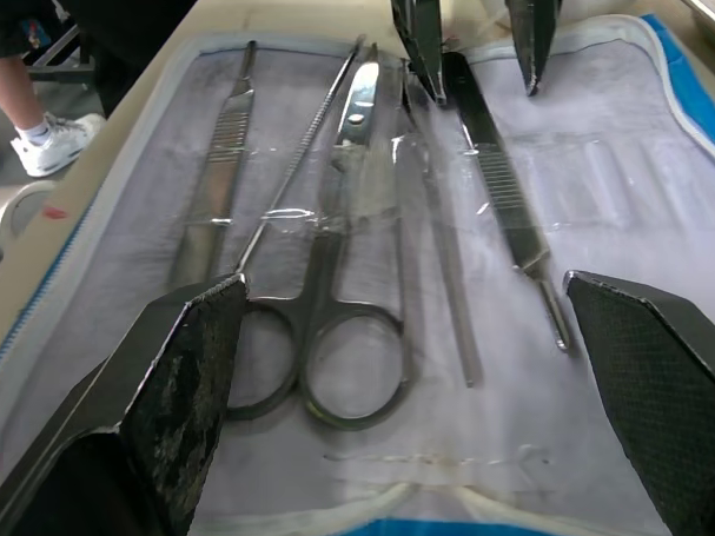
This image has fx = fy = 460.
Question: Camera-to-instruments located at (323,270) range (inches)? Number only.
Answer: 4.2

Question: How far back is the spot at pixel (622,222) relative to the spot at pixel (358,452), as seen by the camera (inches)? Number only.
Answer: 1.1

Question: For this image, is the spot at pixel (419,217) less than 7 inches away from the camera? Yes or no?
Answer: yes

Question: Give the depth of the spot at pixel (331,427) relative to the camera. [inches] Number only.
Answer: 3.3

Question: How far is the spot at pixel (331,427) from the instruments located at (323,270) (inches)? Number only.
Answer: 1.4

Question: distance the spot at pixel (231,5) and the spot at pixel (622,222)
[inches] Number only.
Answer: 7.3

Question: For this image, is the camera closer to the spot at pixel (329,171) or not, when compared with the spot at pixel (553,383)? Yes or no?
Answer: no

